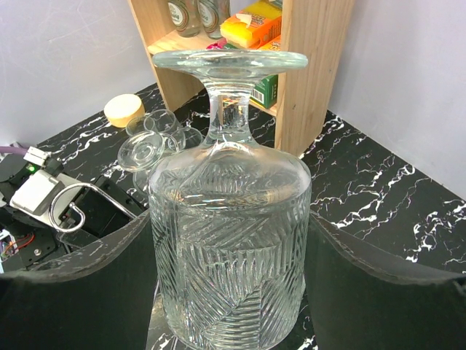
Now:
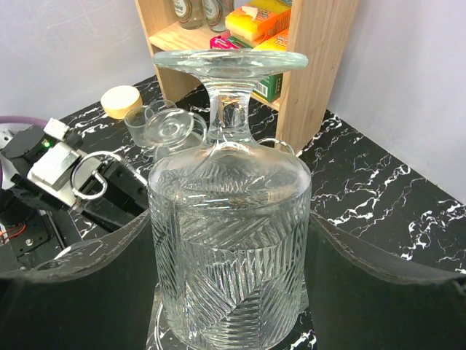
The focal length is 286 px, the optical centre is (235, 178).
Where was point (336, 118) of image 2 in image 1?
[337, 119]
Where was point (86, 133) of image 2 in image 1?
[90, 142]
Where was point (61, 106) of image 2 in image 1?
[66, 116]
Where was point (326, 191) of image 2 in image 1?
[328, 194]
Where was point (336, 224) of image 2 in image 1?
[338, 227]
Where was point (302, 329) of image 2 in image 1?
[305, 335]
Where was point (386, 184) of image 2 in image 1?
[390, 185]
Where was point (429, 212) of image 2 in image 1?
[435, 213]
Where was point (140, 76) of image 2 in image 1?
[141, 84]
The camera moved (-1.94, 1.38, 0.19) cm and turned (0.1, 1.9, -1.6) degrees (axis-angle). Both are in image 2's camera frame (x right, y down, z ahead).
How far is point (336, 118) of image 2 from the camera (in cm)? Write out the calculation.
Same point in image 1: (337, 119)
Lens distortion: small
Corrected for the turn = (337, 119) rotated by (-0.1, -1.9, 1.6) degrees = (328, 123)
Parallax in x = 328 − 336 = -8 px, too small to triangulate
Estimated depth ≈ 79.1 cm
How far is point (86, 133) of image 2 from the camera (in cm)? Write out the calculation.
Same point in image 1: (90, 142)
Lens distortion: small
Corrected for the turn = (90, 142) rotated by (-0.1, -1.9, 1.6) degrees = (79, 138)
Parallax in x = 79 − 86 = -7 px, too small to triangulate
Estimated depth ≈ 78.6 cm
